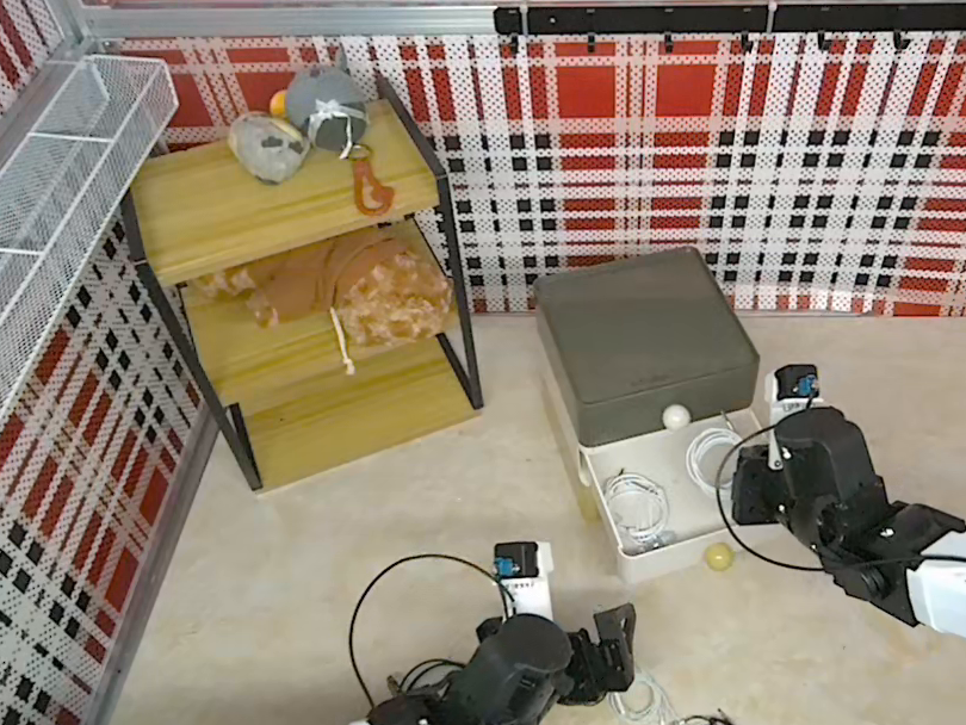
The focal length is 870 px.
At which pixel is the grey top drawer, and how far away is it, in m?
(639, 341), 0.923 m
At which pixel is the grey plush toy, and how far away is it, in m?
(328, 103), 0.876 m
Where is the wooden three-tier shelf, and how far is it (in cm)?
(322, 299), 92.3 cm
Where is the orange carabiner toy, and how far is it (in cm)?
(372, 197), 87.1 cm
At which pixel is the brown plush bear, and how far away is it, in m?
(384, 286), 0.901 m
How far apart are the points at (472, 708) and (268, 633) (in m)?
0.416
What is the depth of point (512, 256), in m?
1.225
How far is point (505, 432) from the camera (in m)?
1.123
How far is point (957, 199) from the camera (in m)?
1.139
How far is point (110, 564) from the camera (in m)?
0.988
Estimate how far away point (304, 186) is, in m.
0.887
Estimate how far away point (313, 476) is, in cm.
109.9
